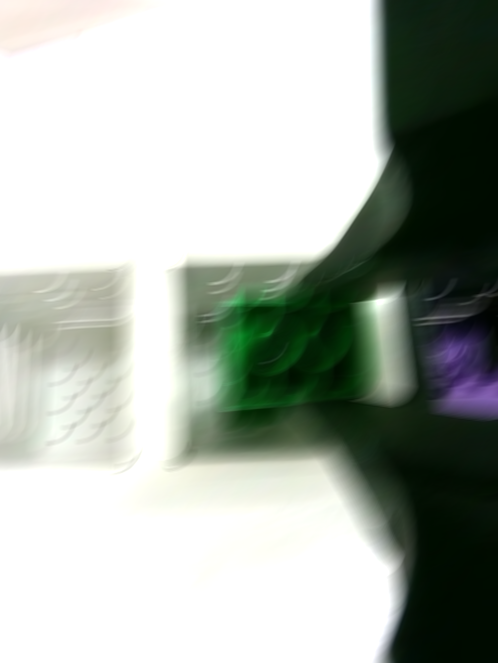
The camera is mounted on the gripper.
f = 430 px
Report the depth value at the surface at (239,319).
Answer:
I'd say 13.4 centimetres.
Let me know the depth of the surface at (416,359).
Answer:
Approximately 16.3 centimetres.
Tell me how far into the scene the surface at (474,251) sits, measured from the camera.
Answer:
It's about 6.5 centimetres away.
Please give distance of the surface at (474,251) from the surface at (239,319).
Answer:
Somewhere around 7.9 centimetres.
